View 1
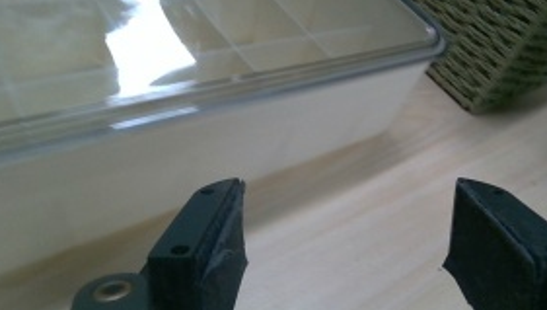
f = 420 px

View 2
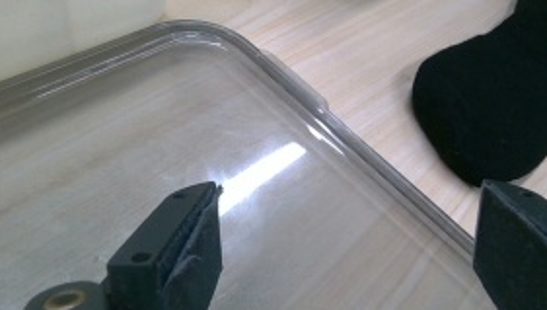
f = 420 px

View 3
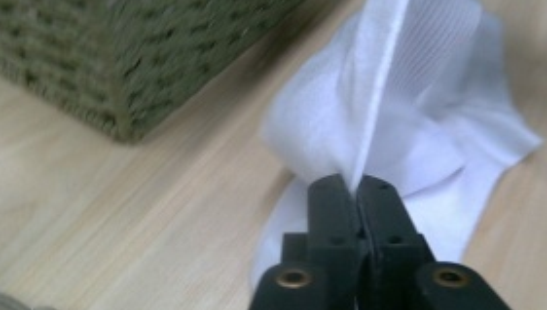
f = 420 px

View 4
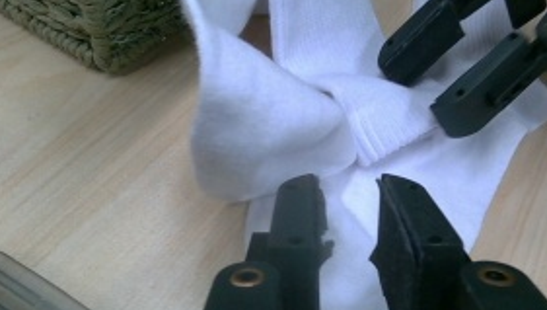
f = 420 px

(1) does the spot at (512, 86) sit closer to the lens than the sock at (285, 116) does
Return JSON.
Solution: {"result": false}
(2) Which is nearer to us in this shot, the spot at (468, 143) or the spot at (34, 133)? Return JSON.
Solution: {"result": "spot at (34, 133)"}
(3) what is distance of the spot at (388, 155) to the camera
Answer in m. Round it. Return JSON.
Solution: {"result_m": 0.16}
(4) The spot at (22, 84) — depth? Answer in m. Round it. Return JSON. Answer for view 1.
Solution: {"result_m": 0.21}
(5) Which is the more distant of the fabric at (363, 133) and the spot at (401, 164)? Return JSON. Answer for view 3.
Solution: {"result": "spot at (401, 164)"}
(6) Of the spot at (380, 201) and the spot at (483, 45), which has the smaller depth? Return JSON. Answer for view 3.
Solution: {"result": "spot at (380, 201)"}
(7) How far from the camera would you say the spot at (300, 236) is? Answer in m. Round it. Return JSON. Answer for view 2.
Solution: {"result_m": 0.16}
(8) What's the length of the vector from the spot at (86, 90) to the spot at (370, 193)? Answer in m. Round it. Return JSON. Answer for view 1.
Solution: {"result_m": 0.17}
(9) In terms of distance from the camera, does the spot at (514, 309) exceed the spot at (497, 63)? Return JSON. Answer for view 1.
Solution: {"result": false}
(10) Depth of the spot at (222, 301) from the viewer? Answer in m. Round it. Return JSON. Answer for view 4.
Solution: {"result_m": 0.06}
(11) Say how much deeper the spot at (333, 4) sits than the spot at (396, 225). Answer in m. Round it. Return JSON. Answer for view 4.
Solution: {"result_m": 0.10}
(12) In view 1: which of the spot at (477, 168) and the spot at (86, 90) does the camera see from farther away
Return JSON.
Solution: {"result": "spot at (477, 168)"}
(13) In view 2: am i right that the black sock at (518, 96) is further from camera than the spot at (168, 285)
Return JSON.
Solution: {"result": true}
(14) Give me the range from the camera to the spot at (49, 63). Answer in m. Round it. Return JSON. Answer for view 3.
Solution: {"result_m": 0.19}
